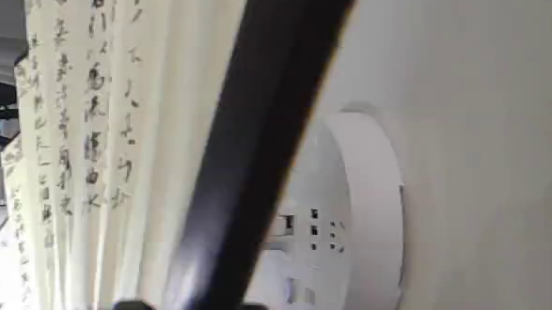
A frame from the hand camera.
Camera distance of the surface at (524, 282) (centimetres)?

It's about 35.3 cm away.

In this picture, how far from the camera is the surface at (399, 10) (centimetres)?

Somewhere near 47.5 cm.

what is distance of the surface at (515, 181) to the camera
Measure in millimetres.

The depth is 360 mm.

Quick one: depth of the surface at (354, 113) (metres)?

About 0.509 m from the camera.

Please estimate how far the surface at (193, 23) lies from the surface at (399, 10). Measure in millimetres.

Approximately 330 mm.

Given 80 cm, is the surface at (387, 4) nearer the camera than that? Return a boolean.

true

